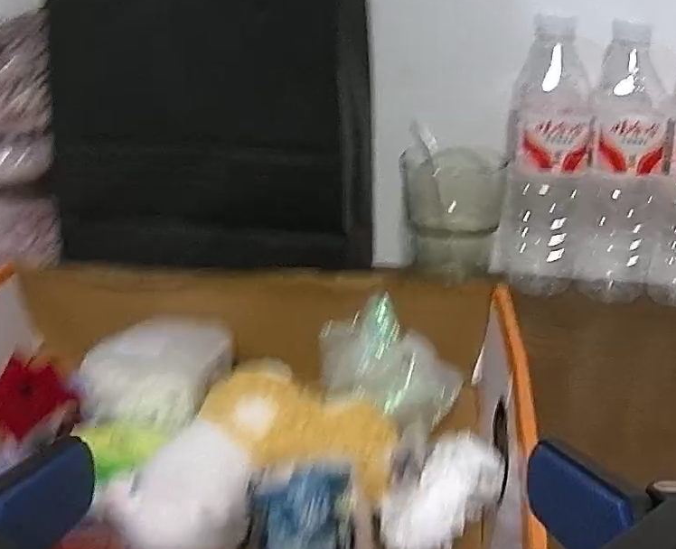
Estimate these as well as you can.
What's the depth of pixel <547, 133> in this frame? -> Close to 48.3 centimetres.
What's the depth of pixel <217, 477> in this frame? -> Close to 27.5 centimetres.
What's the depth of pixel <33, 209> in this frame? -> Close to 57.3 centimetres.
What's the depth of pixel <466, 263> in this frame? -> Close to 53.6 centimetres.
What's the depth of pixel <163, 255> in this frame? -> Close to 53.0 centimetres.
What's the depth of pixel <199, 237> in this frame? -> Close to 51.7 centimetres.
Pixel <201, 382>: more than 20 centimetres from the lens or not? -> yes
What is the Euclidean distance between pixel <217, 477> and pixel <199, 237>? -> That's roughly 27.4 centimetres.
